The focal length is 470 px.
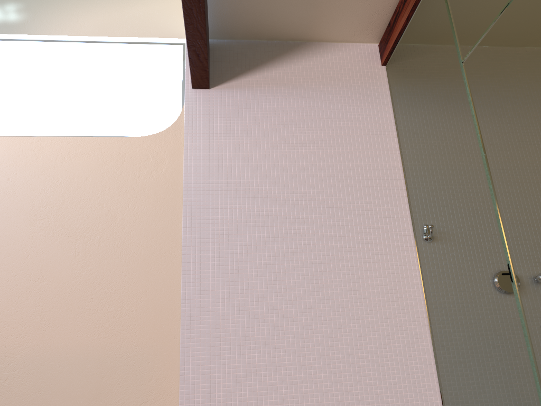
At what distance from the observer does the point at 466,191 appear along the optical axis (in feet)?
5.61

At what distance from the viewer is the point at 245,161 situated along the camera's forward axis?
7.38 feet

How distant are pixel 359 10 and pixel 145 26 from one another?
1138 millimetres

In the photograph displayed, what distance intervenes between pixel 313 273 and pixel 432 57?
41.5 inches

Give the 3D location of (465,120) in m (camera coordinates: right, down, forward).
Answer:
(0.71, -0.37, 1.71)

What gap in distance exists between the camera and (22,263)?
6.51ft

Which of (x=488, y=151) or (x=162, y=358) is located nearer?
(x=488, y=151)

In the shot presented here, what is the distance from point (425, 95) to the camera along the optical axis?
205 centimetres

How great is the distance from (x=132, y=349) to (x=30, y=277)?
0.53 m

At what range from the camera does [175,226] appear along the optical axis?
2103 mm

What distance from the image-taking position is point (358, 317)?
2036 mm

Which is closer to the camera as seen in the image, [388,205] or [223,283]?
[223,283]

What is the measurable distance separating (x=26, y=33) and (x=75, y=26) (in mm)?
247

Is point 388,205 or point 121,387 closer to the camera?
point 121,387

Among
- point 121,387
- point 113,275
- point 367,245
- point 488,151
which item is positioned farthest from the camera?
point 367,245

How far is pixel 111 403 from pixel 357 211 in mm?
1338

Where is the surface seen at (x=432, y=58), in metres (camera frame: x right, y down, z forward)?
(0.69, -0.69, 1.99)

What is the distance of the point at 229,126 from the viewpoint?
7.61 feet

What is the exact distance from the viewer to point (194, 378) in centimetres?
190

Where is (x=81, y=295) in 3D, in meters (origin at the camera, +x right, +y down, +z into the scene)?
(-0.79, 0.31, 1.96)

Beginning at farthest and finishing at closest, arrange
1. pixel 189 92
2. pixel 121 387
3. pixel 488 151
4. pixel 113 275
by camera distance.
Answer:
pixel 189 92, pixel 113 275, pixel 121 387, pixel 488 151

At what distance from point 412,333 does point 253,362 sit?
699 mm

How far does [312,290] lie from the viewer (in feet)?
6.74
